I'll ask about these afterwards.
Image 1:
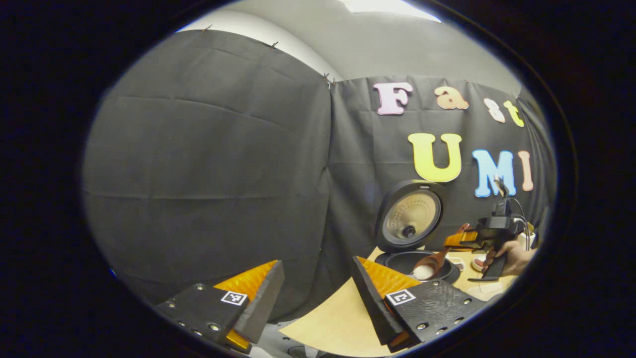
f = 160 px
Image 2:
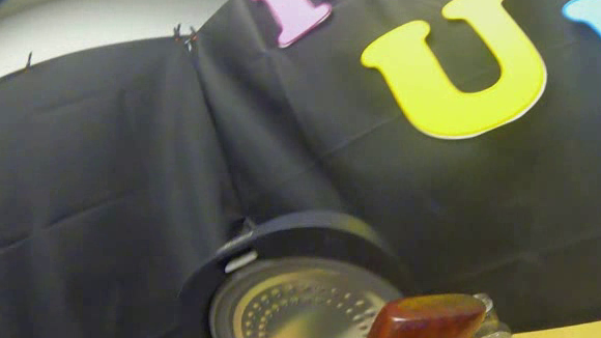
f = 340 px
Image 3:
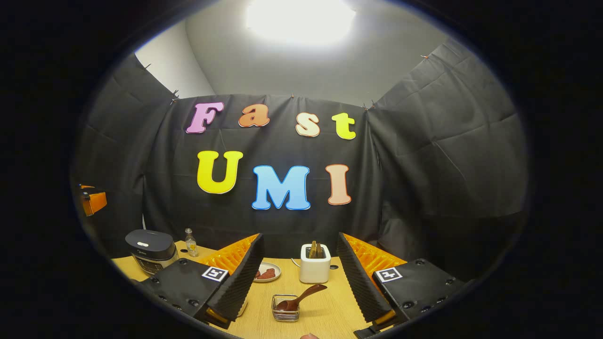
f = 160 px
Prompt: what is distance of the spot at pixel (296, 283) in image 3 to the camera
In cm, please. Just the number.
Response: 50.2

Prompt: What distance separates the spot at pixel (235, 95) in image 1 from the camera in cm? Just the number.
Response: 55.3

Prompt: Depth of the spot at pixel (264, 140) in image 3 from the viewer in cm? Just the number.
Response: 103.7

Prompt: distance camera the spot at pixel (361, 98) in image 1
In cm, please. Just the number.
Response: 105.9

